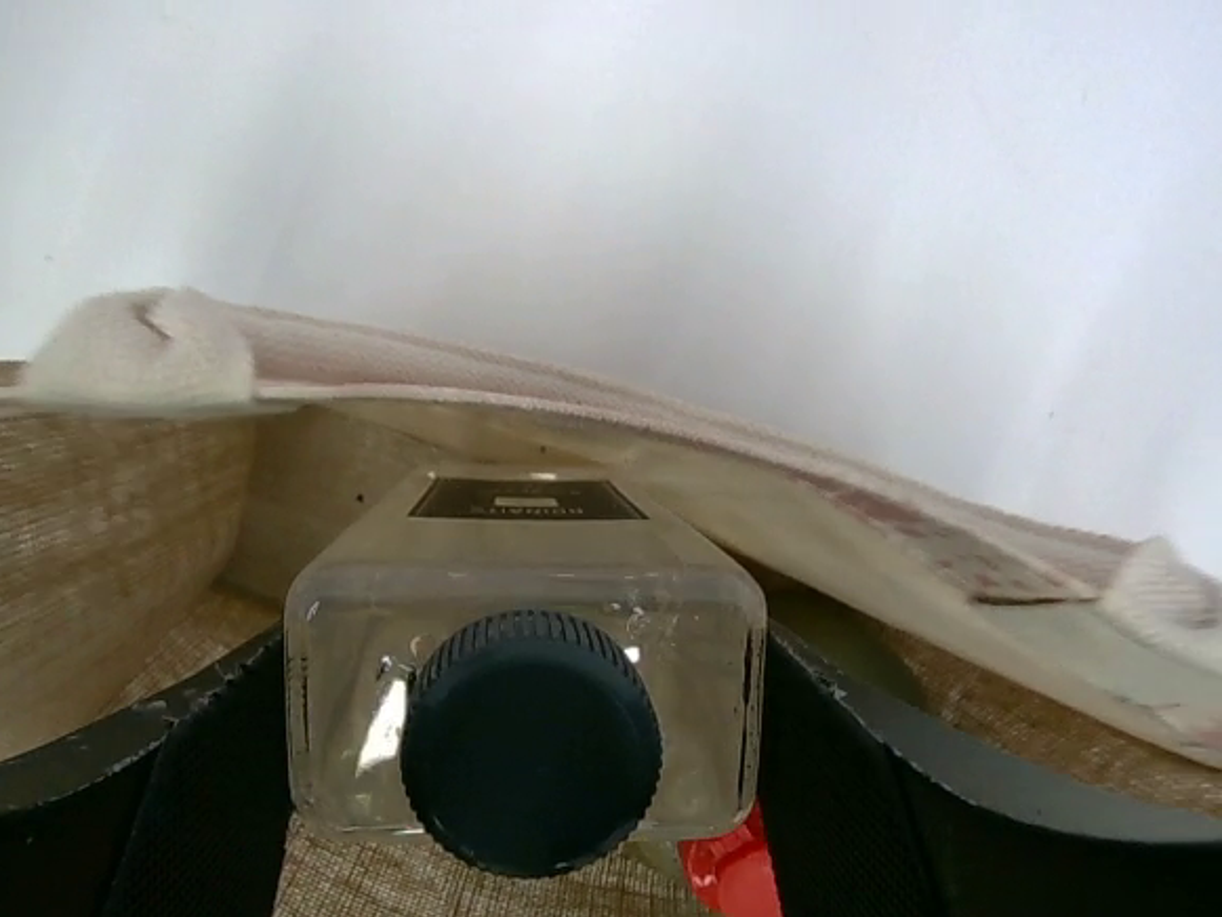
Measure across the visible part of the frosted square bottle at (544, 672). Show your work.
Real size ≈ 7.3 cm
Edge pixels: (289, 661), (759, 683)
Apparent size = √((759 − 289)² + (683 − 661)²) = 471 px
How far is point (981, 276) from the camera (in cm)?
39.4
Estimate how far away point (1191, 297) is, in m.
0.398
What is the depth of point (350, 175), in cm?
38.1
